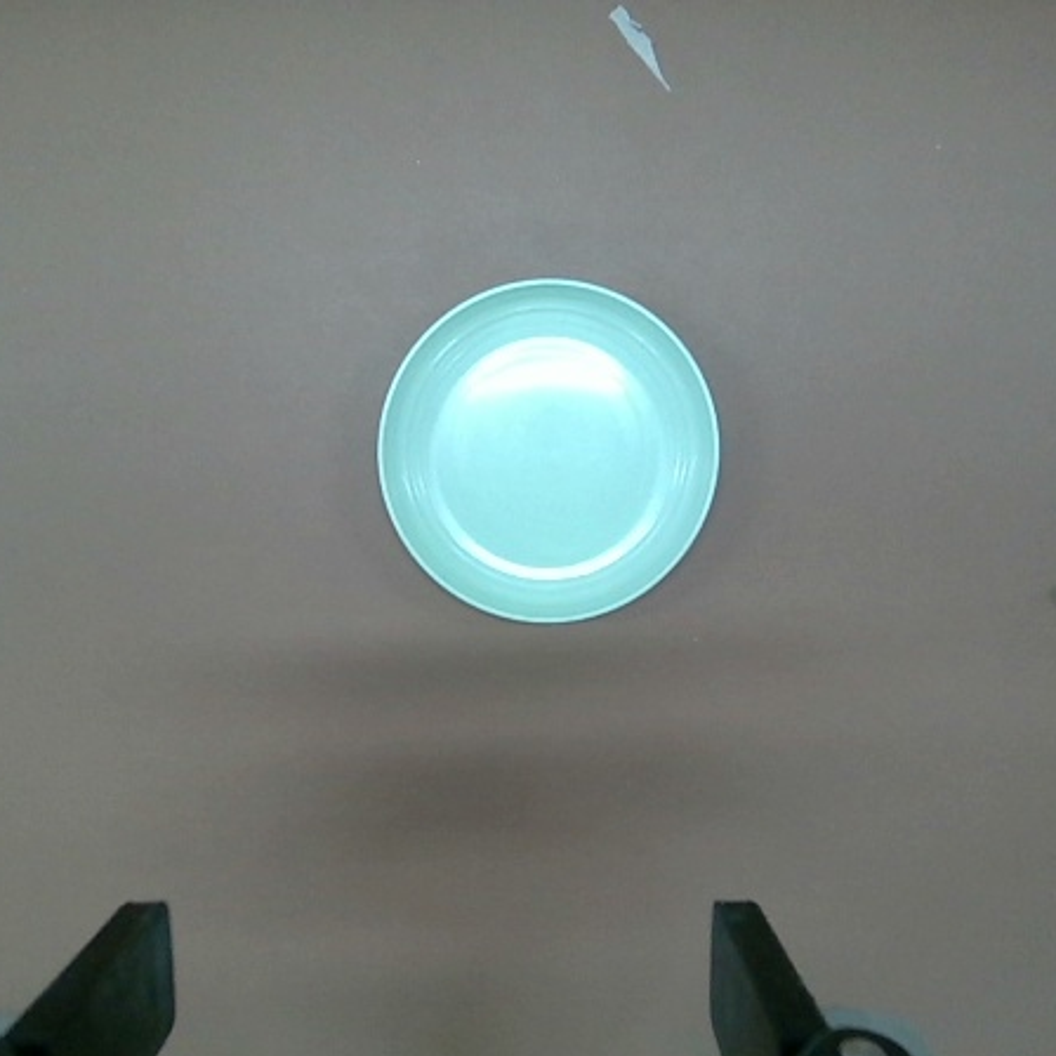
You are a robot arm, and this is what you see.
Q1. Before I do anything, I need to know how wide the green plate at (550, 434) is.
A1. The real width of the green plate at (550, 434) is roughly 196 mm.

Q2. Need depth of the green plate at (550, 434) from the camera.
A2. The green plate at (550, 434) has a depth from the camera of 549 mm.

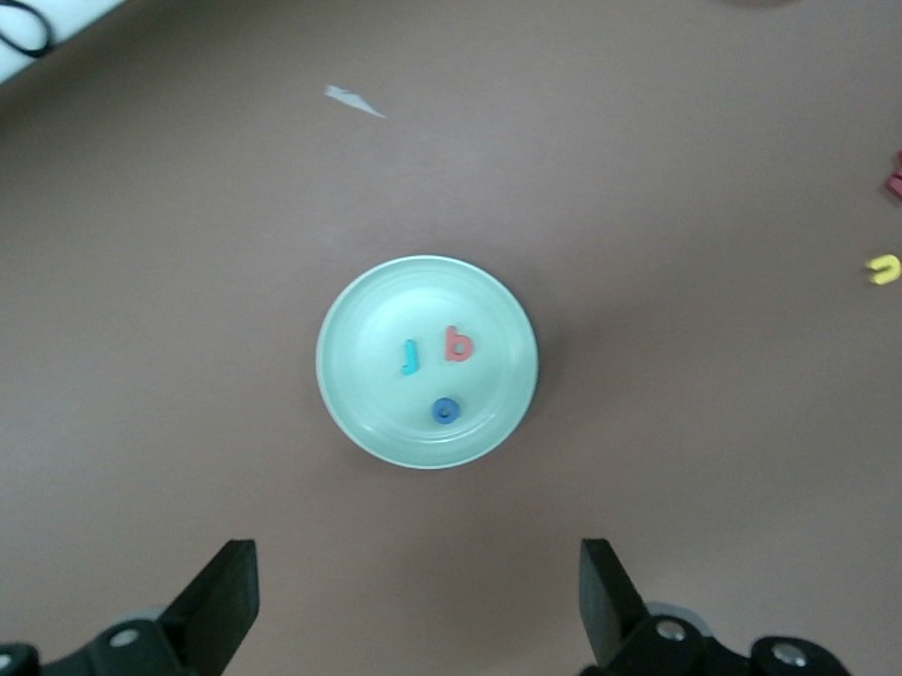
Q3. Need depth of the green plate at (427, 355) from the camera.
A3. The green plate at (427, 355) has a depth from the camera of 511 mm.

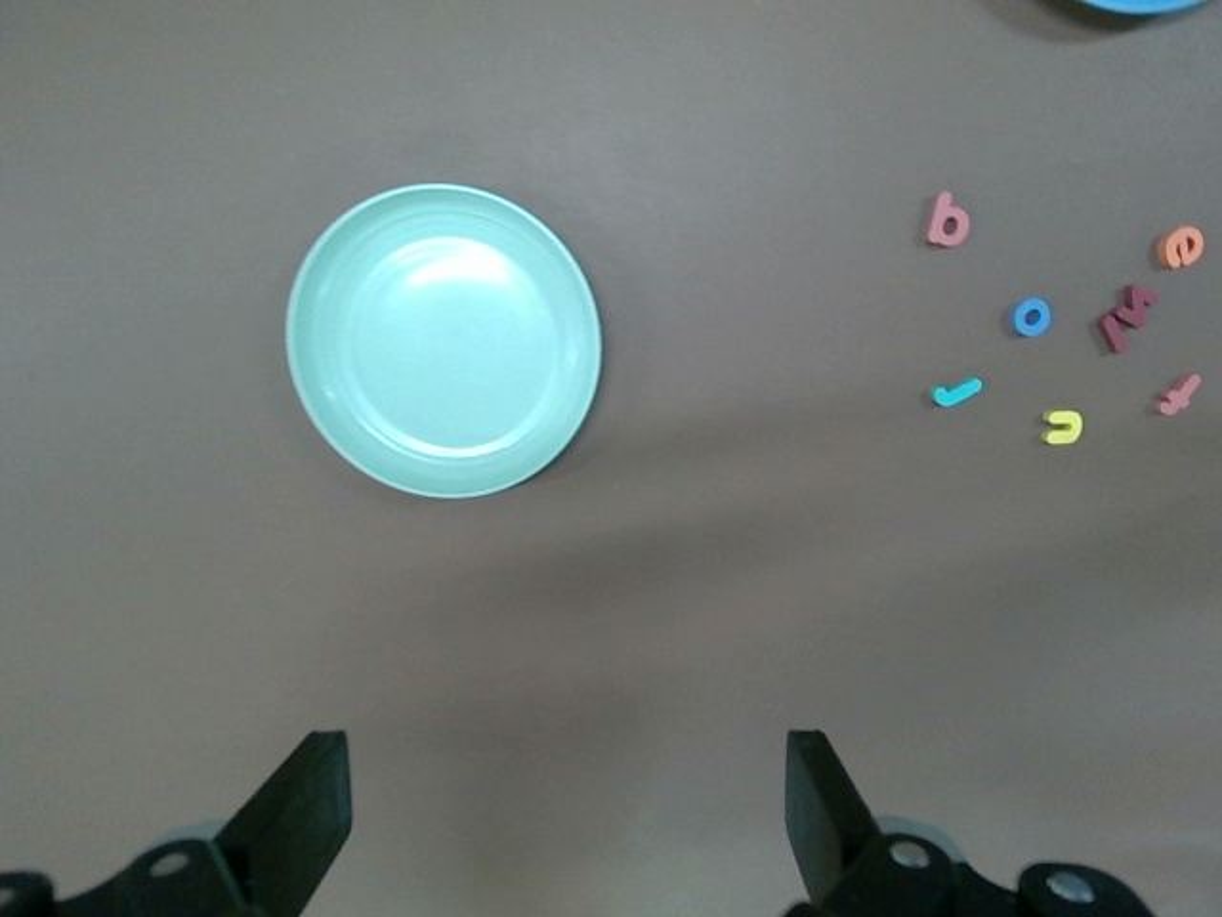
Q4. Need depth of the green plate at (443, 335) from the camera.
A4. The green plate at (443, 335) has a depth from the camera of 488 mm.

